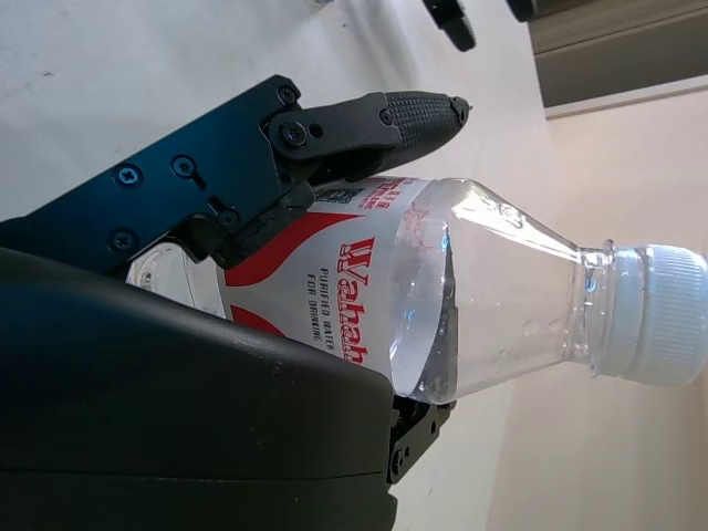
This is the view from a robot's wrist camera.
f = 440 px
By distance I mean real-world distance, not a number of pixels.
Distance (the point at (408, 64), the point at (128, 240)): 373 mm.
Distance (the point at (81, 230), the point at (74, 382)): 29 mm.
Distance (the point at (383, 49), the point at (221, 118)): 318 mm.
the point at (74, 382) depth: 49 mm.
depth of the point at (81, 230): 67 mm.
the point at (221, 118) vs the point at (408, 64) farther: The point at (408, 64).
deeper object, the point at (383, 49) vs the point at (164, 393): The point at (383, 49).
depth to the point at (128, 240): 71 mm.
